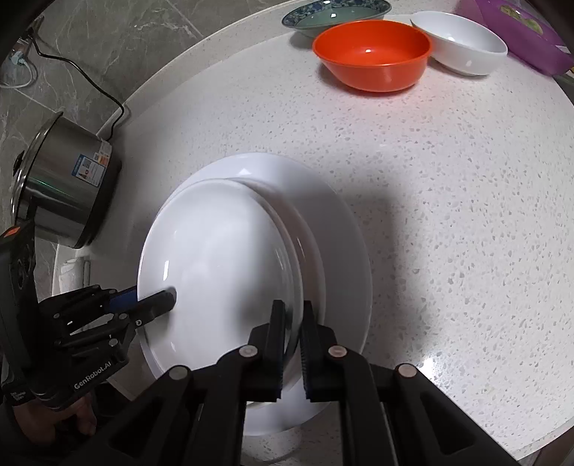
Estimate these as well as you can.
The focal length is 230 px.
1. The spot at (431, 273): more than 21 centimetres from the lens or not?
no
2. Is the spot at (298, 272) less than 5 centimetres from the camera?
no
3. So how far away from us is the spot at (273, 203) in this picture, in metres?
0.151
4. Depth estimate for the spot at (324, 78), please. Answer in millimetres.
198
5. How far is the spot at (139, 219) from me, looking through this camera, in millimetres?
257
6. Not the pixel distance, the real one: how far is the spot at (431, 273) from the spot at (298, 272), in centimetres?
8.1
